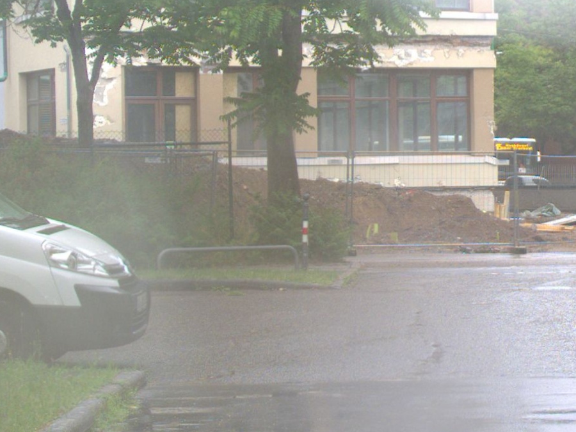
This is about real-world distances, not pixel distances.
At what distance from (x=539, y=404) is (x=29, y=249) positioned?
4.12m

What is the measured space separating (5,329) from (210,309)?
6.82m

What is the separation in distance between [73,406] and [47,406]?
168 millimetres

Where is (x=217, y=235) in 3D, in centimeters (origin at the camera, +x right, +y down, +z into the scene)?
(-106, 29, 3338)

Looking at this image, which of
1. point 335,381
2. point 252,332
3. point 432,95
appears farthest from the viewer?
point 432,95

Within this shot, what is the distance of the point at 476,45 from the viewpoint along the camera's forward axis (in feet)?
212

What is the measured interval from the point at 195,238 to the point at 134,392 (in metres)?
18.4

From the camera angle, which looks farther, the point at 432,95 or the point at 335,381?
the point at 432,95

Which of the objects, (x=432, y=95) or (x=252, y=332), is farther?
(x=432, y=95)

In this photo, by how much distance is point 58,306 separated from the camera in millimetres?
15909

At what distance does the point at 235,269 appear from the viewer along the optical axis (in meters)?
28.3

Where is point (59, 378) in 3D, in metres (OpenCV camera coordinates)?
(-1.49, 1.06, 14.43)

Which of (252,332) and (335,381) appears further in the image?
(252,332)

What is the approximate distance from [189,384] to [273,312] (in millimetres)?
6362

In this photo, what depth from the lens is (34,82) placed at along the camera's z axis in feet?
212

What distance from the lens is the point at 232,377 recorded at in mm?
16089

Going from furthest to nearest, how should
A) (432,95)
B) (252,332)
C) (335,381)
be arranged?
1. (432,95)
2. (252,332)
3. (335,381)

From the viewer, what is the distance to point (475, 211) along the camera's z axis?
52853 millimetres

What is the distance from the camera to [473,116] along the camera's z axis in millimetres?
64747

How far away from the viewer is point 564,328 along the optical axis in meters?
19.9

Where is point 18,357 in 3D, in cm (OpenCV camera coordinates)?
(-193, 101, 1579)

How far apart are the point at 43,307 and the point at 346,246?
17.7m

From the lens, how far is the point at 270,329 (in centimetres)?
2045
